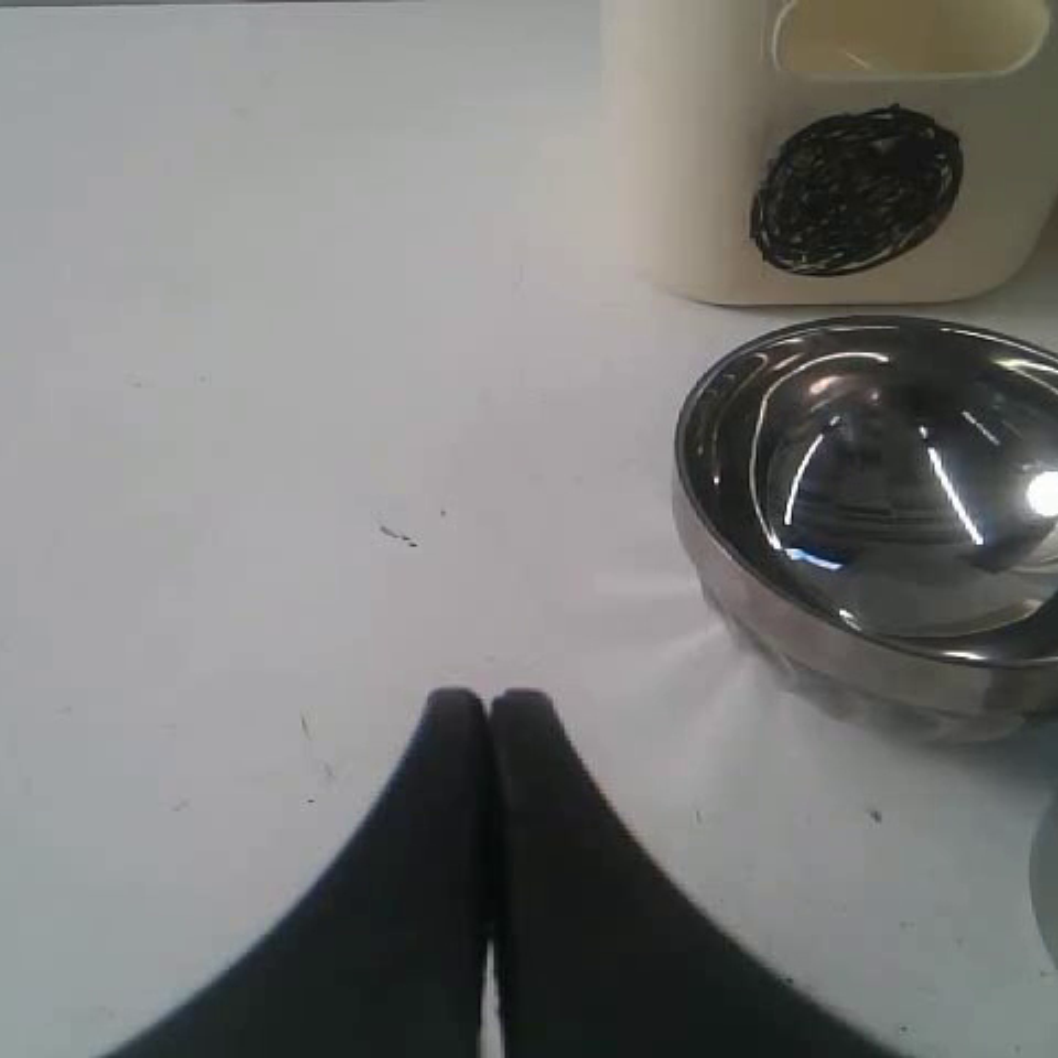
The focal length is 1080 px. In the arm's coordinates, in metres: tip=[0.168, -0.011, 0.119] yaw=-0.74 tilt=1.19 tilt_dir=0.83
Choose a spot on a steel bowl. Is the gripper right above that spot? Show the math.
Steel bowl: at (929, 519)
Where the gripper would land: below the image
Error right in the image ≈ 0.109 m
Error up in the image ≈ 0.121 m
Image right, in the arm's axes = (cos(yaw), sin(yaw)) = (cos(-0.74), sin(-0.74)) = (0.738, -0.674)
Image up, in the arm's axes = (-sin(yaw), cos(yaw)) = (0.674, 0.738)
Move = error right · image right + error up · image up = 0.109 · (0.738, -0.674) + 0.121 · (0.674, 0.738) = (0.162, 0.016) m
Target = tip + move = (0.168, -0.011) + (0.162, 0.016) = (0.330, 0.005) m
Length of the move = √(0.162² + 0.016²) = 0.163 m
Lined up (within 0.02 m)? 0.163 ≥ 0.02, so no
